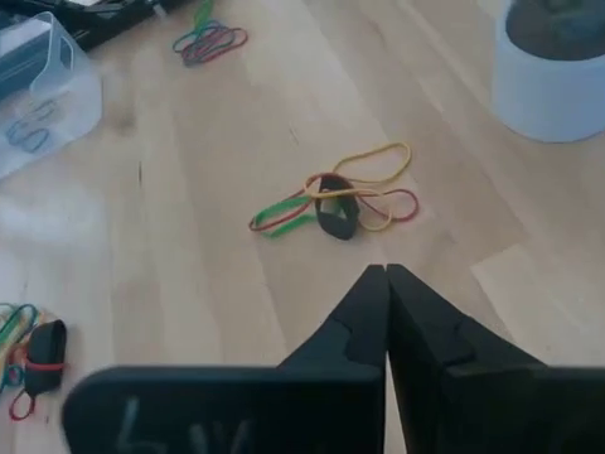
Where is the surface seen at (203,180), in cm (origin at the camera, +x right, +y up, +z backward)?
(-9.5, 4.5, -40.5)

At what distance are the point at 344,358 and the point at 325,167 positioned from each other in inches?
12.09

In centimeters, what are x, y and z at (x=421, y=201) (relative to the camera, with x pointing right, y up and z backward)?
(9.2, 2.0, -30.9)

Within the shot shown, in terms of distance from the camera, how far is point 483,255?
0.893ft

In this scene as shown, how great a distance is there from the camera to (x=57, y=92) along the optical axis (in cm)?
53.2

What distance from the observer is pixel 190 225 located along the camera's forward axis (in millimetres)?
384

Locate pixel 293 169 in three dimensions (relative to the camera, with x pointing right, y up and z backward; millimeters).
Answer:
(-8, 52, -371)

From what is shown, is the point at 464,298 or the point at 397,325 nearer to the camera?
the point at 397,325

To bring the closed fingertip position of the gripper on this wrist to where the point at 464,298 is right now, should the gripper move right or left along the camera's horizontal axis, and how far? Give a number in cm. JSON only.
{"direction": "right", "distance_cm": 8.8}

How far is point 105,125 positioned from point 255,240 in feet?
0.94

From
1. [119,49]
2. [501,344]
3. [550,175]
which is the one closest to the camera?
[501,344]

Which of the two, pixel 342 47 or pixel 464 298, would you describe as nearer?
pixel 464 298

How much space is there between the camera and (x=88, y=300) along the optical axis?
0.39 metres

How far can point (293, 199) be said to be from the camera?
35.4cm

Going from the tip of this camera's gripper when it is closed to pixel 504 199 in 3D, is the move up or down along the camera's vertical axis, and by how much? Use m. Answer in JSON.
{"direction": "up", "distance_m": 0.037}

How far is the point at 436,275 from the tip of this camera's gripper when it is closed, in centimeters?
18.6

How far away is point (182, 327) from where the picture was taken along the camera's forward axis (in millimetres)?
336

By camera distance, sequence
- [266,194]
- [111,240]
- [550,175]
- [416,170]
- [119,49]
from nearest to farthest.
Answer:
[550,175] → [416,170] → [266,194] → [111,240] → [119,49]

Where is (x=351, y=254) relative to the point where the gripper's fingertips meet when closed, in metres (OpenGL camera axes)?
(0.017, -0.003, -0.203)

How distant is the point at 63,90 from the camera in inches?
21.25

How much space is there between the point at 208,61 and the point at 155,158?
0.466ft

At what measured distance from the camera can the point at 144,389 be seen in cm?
3.5

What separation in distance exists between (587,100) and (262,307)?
0.27 meters

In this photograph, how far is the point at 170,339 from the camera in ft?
1.10

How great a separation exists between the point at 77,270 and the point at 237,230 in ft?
0.56

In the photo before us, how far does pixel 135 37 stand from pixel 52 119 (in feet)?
0.53

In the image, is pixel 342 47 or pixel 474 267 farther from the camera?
pixel 342 47
